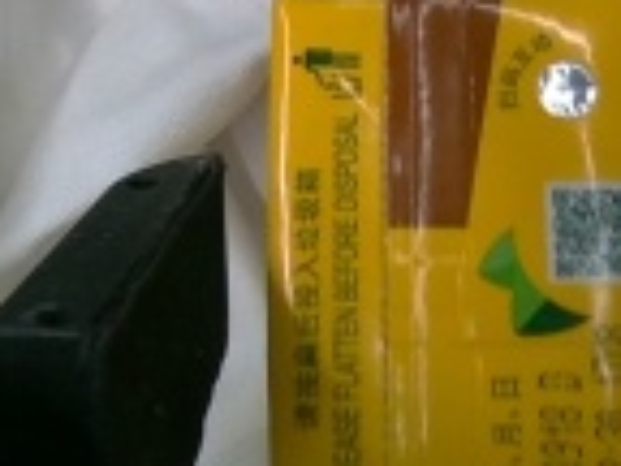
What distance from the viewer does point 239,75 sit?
165mm

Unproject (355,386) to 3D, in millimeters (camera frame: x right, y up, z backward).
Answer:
(5, -14, -91)

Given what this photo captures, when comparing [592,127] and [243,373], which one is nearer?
[592,127]

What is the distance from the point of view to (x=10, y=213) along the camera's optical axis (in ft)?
0.566

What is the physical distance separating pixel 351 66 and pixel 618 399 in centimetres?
4.2

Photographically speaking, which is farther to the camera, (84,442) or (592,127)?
(592,127)

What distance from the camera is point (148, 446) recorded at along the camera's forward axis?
0.080m

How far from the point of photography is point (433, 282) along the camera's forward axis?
91mm

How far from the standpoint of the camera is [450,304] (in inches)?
3.58

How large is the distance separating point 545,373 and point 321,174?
0.095ft

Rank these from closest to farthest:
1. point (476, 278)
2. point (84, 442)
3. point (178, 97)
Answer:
1. point (84, 442)
2. point (476, 278)
3. point (178, 97)

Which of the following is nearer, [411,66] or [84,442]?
[84,442]

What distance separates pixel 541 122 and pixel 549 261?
0.046 ft

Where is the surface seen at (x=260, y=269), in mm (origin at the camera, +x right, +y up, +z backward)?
(-10, -7, -194)

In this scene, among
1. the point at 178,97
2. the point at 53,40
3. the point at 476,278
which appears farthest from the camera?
the point at 53,40

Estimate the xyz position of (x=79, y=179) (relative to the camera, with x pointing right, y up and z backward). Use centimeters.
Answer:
(-3.9, 1.0, -16.7)

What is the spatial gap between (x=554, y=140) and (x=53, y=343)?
0.051 metres

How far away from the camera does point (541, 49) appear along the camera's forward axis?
0.306ft

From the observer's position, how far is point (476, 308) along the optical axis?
0.091 m

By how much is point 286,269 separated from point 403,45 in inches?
1.00

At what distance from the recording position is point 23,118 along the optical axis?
0.182 m

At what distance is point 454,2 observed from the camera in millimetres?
94
